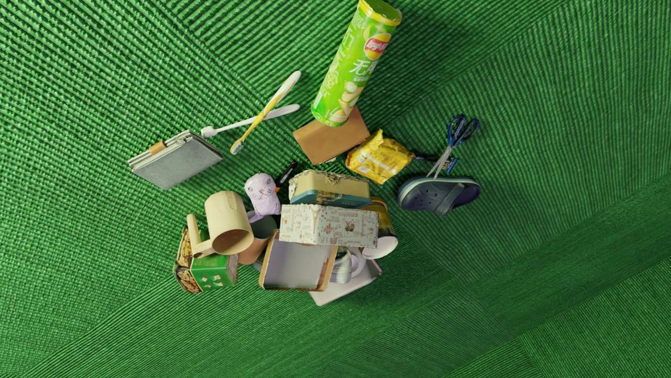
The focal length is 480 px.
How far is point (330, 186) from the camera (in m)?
0.995
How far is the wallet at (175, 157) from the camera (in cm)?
84.6
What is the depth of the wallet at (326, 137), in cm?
93.6
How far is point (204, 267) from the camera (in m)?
0.958
